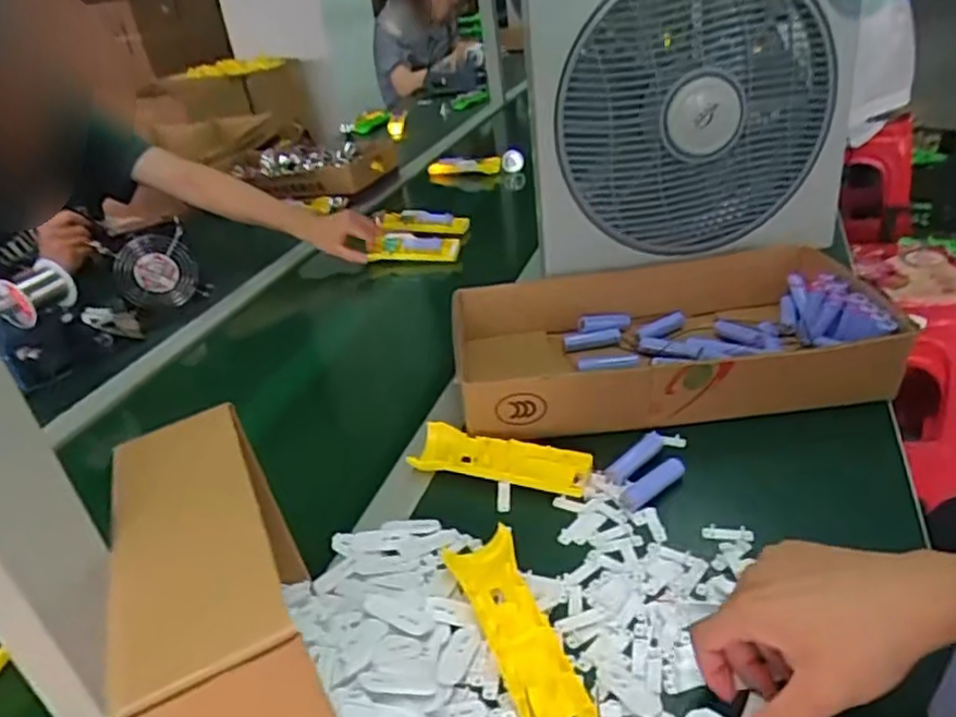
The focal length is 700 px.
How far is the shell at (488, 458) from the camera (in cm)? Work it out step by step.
Edge pixels: (423, 446), (592, 474)
Actual size ≈ 15.7 cm
Apparent size = √((592 - 423)² + (474 - 446)²) = 171 px
Depth = focal length × actual size / apparent size = 700 × 15.7 / 171 = 64.3 cm
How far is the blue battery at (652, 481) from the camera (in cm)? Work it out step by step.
Edge pixels: (623, 505), (683, 463)
Actual size ≈ 6.3 cm
Apparent size = √((683 - 623)² + (505 - 463)²) = 73 px
Depth = focal length × actual size / apparent size = 700 × 6.3 / 73 = 60.4 cm
